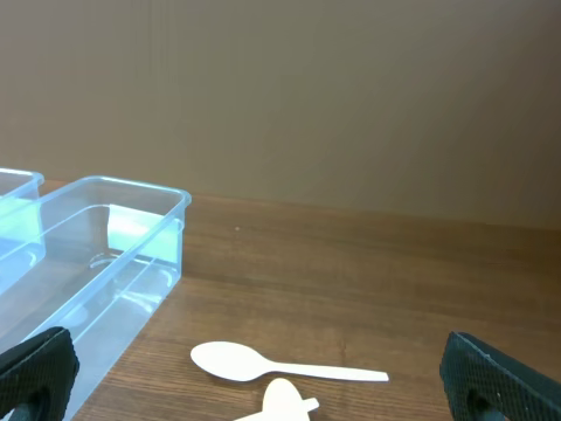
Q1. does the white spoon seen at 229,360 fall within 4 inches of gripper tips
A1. no

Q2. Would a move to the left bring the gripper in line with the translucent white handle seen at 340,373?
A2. no

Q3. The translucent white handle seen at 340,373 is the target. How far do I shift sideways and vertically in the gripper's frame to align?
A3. right by 69 millimetres; down by 190 millimetres

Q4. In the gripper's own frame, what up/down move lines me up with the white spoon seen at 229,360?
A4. down by 171 millimetres

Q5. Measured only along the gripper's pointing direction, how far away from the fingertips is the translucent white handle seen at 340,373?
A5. 164 millimetres

